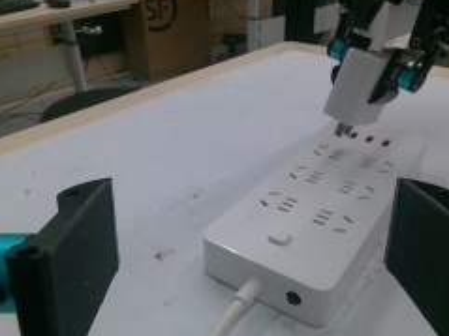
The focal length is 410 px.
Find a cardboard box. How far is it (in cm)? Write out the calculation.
Pixel: (164, 23)
Opposite edges: (125, 29), (209, 24)
Apparent size = sqrt((209 - 125)^2 + (29 - 24)^2) = 84 px
Physical size: about 58.3 cm
Depth = focal length * physical size / apparent size = 410 * 58.3 / 84 = 284.6 cm
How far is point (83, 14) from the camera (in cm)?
142.3
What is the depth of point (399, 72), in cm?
27.7
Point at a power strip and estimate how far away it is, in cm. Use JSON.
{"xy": [294, 237], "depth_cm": 24.9}
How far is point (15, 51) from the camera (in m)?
1.964
